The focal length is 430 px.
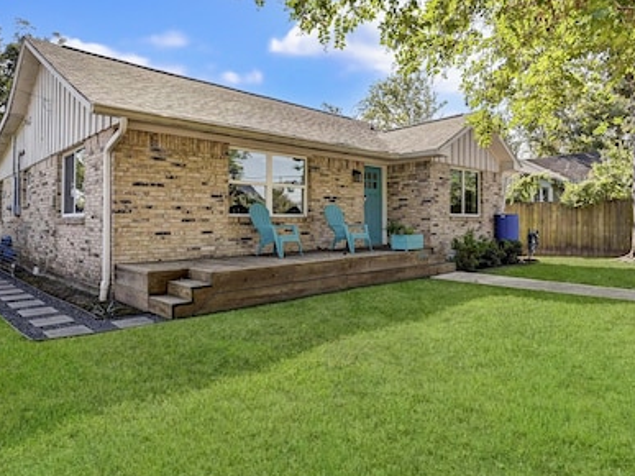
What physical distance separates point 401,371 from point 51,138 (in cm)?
869

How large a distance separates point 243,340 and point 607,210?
13596 millimetres

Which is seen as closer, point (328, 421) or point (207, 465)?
point (207, 465)

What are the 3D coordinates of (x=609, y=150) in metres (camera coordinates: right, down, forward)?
(10.03, -3.07, 15.13)

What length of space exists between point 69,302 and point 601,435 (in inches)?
265

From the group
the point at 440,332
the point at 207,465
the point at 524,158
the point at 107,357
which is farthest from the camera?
the point at 524,158

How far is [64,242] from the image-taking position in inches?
318

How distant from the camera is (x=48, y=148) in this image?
29.3ft

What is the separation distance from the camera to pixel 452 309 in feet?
20.5

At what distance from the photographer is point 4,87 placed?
25.8 metres

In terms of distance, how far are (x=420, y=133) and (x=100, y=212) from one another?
30.1ft

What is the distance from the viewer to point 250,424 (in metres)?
2.83

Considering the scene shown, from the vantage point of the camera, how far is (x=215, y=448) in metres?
2.53

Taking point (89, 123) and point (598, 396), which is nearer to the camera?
point (598, 396)

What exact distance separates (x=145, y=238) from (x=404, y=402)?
5.12 m

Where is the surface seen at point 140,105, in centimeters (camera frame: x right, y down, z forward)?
(-272, -203, 628)

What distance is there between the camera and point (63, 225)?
817 cm

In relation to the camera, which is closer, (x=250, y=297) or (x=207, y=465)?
(x=207, y=465)

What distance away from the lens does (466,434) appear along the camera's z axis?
2.77 meters

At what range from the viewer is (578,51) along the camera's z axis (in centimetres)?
459

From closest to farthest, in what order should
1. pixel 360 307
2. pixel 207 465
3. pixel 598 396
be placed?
pixel 207 465 < pixel 598 396 < pixel 360 307

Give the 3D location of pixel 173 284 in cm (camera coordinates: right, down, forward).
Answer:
(-207, 65, 600)

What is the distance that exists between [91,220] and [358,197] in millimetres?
5973
